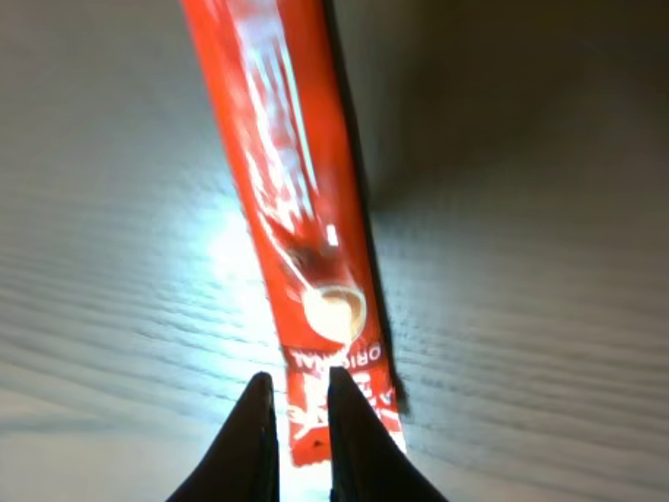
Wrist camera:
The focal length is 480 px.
finger alignment to the red sachet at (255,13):
0.7 centimetres to the left, 7.2 centimetres up
fingertip plane to the red sachet:
4.0 centimetres
